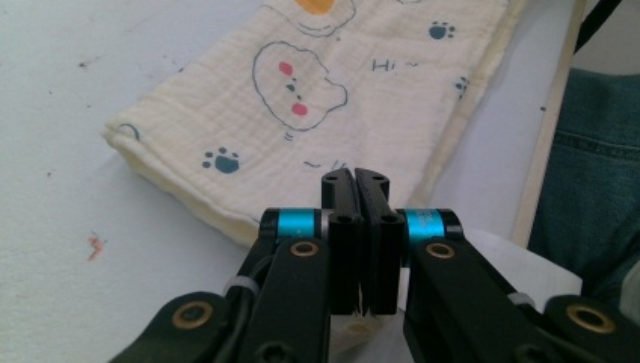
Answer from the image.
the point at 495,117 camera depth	6.8 in
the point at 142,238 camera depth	5.4 in
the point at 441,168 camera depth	6.0 in
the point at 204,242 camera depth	5.3 in
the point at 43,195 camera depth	6.0 in
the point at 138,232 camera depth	5.5 in
